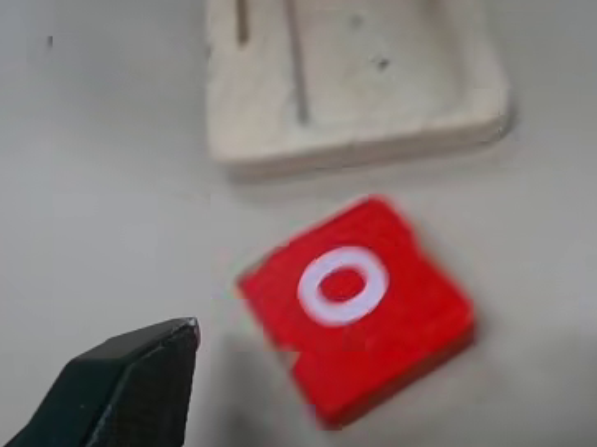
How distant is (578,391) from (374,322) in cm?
3.5

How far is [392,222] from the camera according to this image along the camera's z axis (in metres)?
0.114

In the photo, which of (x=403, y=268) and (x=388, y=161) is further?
(x=388, y=161)

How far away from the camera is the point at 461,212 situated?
0.405 ft

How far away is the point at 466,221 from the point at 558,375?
1.34 inches

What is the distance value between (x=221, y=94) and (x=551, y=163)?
0.070 meters

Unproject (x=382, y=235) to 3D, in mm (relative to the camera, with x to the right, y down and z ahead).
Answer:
(15, 2, 113)

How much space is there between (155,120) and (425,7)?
0.066 metres

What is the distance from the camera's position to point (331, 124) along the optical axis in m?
0.135

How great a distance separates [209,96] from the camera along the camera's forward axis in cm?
14.4

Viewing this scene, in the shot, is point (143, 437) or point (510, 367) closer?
point (143, 437)

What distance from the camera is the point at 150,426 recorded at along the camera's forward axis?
7.8cm

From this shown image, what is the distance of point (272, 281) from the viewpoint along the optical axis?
11.2 centimetres

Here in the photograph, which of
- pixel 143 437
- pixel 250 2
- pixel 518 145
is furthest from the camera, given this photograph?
pixel 250 2

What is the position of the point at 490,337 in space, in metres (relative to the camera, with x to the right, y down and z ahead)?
(0.034, 0.020, 0.109)

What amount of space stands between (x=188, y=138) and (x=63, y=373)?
78 millimetres

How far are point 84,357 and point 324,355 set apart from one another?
0.039m

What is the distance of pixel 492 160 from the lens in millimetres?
129

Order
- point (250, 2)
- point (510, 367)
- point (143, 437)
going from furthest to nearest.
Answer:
point (250, 2) → point (510, 367) → point (143, 437)

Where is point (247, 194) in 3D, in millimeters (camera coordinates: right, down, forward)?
(-10, -6, 134)

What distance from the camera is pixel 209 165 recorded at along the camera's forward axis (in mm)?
140

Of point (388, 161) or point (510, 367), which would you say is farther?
point (388, 161)

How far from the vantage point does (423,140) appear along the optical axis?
0.130 m
